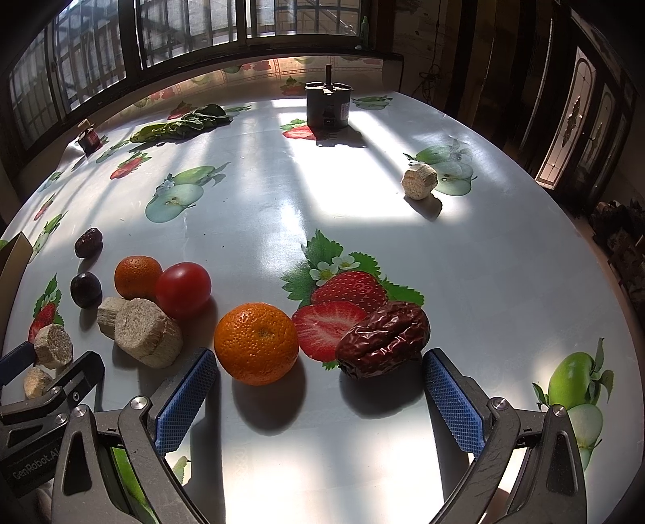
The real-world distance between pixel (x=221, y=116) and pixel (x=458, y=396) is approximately 426 mm.
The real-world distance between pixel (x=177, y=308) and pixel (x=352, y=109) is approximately 396 mm.
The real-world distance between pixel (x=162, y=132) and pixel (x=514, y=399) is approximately 509 mm.
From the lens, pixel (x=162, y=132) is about 289 mm away.
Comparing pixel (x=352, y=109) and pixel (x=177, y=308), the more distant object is pixel (x=352, y=109).
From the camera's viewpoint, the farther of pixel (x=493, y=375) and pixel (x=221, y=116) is pixel (x=221, y=116).
